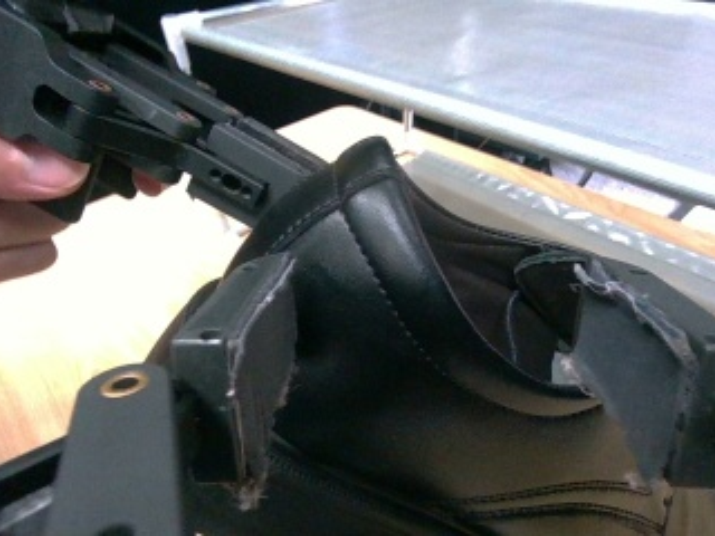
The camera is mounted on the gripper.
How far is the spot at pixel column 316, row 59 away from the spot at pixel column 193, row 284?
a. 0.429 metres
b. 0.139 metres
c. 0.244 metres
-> c
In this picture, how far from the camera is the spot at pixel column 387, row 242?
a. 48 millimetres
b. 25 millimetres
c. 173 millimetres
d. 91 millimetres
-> d
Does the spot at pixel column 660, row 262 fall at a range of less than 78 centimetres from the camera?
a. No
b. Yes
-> b
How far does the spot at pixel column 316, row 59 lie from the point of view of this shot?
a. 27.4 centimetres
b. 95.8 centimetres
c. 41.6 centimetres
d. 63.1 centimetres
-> a
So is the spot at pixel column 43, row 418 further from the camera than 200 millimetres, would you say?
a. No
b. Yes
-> b
